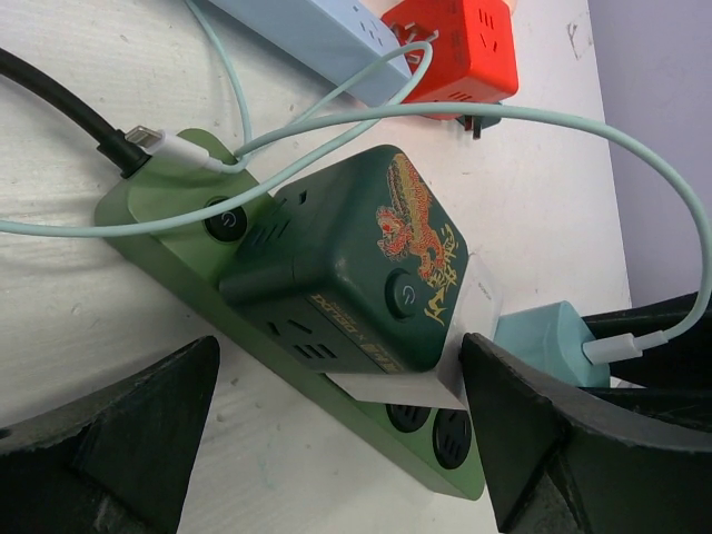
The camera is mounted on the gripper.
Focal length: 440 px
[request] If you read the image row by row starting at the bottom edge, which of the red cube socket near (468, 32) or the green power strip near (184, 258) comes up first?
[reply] the green power strip
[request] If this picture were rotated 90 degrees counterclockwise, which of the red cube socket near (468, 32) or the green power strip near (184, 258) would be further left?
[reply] the red cube socket
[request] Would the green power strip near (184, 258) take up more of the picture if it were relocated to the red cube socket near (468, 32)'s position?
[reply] no
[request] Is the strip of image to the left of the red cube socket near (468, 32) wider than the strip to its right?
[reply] yes
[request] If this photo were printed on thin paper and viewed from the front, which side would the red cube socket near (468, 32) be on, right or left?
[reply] right
